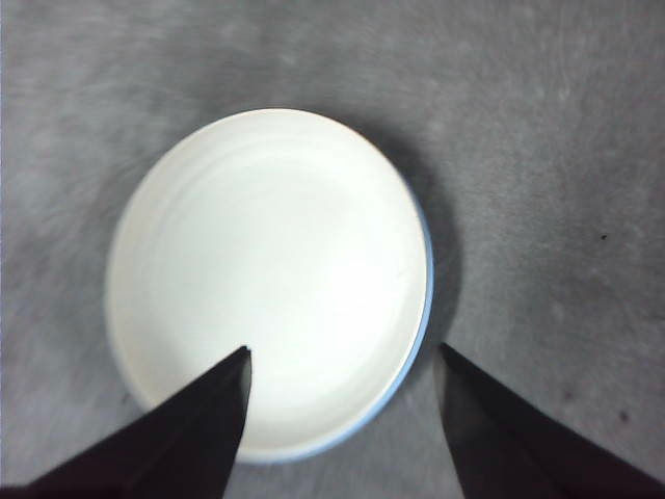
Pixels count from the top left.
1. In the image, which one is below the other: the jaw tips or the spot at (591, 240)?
the jaw tips
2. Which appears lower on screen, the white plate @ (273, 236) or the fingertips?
the fingertips
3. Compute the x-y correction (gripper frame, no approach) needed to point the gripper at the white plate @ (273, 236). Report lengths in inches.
1.7 left; 1.2 down
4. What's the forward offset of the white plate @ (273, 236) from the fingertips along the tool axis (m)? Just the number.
0.182
